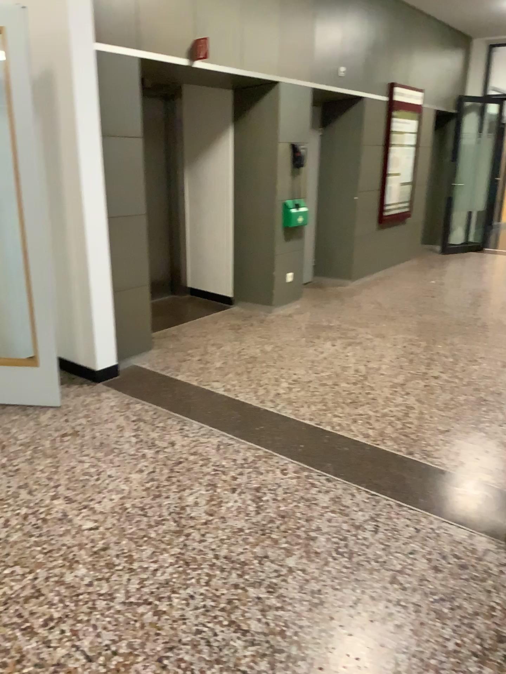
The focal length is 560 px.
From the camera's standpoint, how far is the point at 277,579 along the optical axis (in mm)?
2068

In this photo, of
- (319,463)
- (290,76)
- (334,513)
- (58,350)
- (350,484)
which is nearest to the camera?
(334,513)

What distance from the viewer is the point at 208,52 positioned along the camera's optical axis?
4070 millimetres

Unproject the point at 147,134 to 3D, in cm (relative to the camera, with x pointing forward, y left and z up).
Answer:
(382, 71, 133)

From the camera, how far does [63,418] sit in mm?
3266

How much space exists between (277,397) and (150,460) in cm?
104

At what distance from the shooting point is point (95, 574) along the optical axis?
6.81 feet

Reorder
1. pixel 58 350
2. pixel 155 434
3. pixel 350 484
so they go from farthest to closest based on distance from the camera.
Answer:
pixel 58 350 > pixel 155 434 > pixel 350 484

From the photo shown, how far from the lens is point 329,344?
180 inches

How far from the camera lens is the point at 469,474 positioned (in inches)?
109

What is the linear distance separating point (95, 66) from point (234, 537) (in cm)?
273

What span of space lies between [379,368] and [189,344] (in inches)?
58.9

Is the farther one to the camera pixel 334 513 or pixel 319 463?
pixel 319 463

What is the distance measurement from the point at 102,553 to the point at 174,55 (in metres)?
3.16

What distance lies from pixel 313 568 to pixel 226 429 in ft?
3.87

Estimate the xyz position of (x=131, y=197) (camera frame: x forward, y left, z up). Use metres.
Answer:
(3.69, 0.79, 0.87)

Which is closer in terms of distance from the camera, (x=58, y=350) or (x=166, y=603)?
(x=166, y=603)

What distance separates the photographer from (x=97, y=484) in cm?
262

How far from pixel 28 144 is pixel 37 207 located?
1.25ft

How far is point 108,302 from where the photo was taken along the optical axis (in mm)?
3695

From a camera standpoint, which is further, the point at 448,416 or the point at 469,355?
the point at 469,355

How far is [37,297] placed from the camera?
3.69 metres

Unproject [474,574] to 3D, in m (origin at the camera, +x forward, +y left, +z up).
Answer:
(2.10, -0.83, -0.92)
